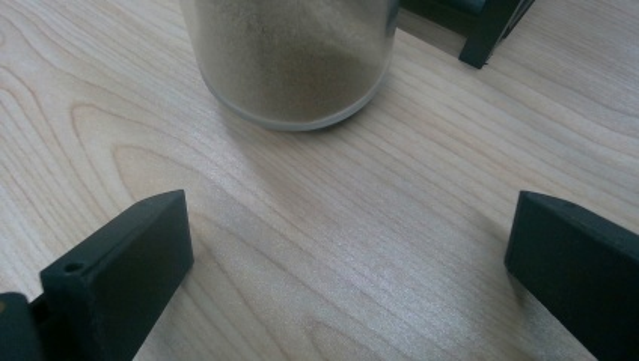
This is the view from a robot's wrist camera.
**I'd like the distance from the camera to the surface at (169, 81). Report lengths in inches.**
3.9in

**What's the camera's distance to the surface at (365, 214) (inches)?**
3.2in

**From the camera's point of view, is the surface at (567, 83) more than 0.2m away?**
No

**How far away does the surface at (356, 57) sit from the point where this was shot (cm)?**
6.8cm

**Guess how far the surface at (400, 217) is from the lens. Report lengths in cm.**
8.0cm

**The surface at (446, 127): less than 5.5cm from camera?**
No

